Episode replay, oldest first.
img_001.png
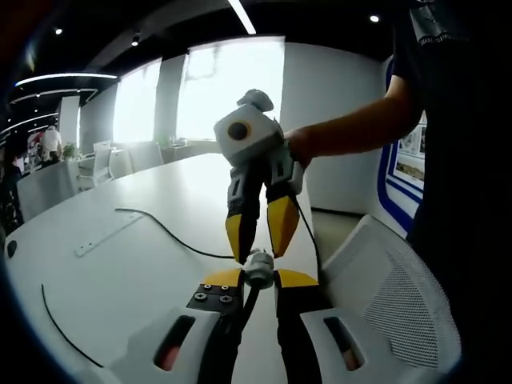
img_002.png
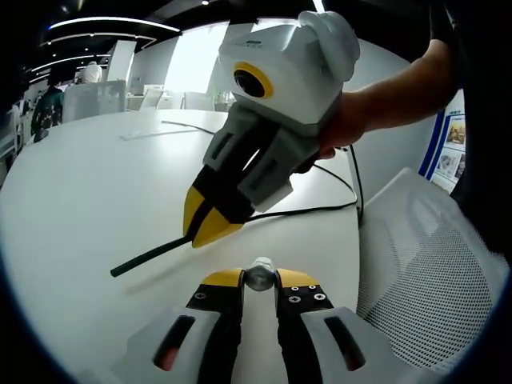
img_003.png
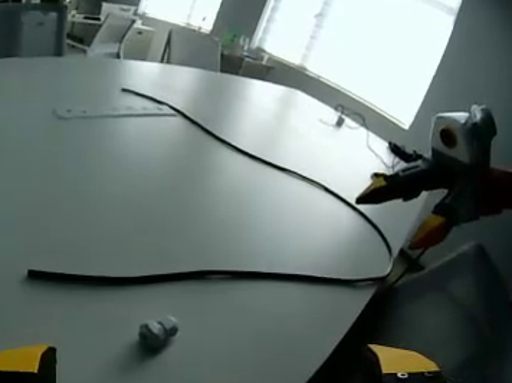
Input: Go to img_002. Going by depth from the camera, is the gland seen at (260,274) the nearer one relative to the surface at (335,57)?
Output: No
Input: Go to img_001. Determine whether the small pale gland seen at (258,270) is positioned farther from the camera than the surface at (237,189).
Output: No
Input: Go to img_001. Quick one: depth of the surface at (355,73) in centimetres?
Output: Approx. 161.5 cm
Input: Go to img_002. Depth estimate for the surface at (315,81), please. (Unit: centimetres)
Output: Approx. 7.1 cm
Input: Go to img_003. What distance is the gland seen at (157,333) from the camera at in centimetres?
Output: Approx. 21.0 cm
